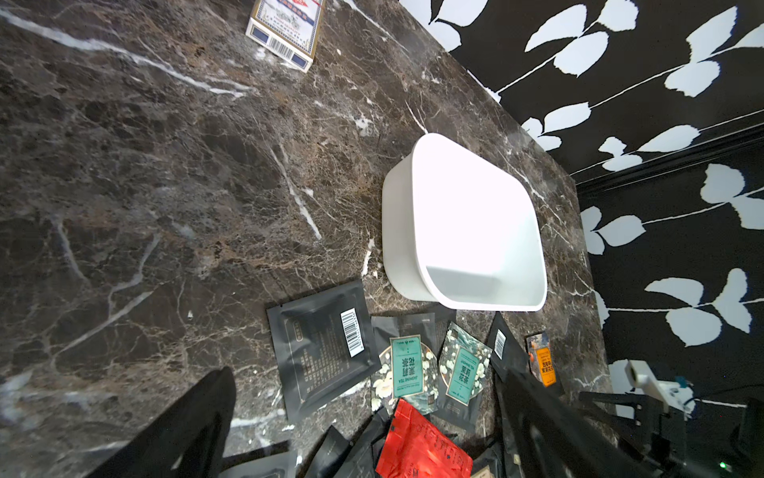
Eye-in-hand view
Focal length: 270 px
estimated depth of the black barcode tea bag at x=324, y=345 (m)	0.216
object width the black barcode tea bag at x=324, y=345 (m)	0.086
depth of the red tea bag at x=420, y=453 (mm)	228
